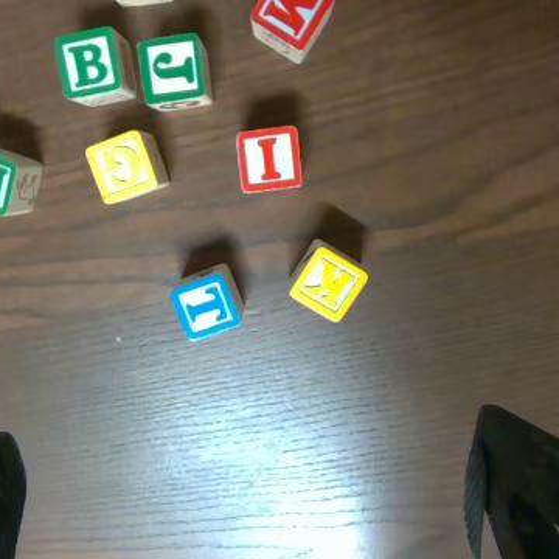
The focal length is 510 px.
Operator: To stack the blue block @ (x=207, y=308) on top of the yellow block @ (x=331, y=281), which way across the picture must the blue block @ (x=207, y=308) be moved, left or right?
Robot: Right.
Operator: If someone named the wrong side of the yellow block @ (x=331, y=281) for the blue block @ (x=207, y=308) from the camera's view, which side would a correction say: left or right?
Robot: Left.
